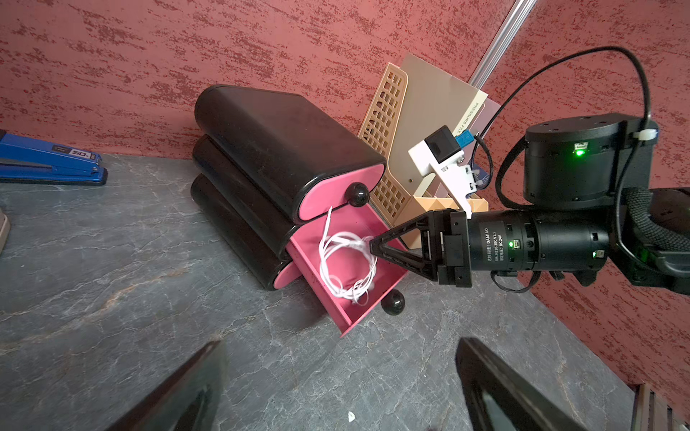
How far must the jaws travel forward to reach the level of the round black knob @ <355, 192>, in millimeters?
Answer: 215 millimeters
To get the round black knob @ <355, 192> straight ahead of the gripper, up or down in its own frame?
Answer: down
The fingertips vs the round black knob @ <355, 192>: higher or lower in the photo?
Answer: lower
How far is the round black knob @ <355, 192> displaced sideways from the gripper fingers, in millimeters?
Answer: 17 millimeters right
